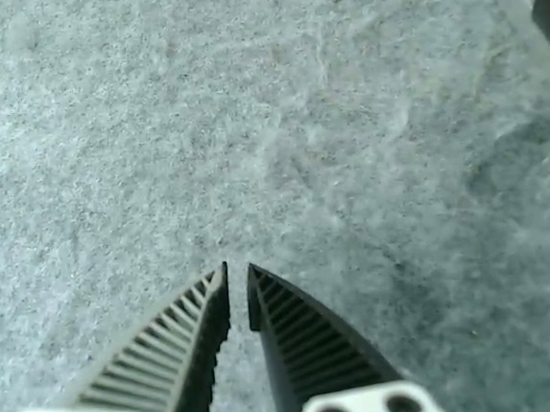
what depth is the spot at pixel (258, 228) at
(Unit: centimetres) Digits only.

16.2

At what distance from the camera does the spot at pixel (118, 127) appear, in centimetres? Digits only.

19.7

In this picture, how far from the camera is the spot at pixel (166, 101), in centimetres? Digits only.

19.4

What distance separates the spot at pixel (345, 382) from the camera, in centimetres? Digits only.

8.2

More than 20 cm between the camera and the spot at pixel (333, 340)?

No.

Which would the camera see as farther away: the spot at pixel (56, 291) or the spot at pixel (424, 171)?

spot at pixel (56, 291)

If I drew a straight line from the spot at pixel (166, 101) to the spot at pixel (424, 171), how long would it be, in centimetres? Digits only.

11.5

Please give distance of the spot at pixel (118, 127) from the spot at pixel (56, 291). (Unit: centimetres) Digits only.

7.6

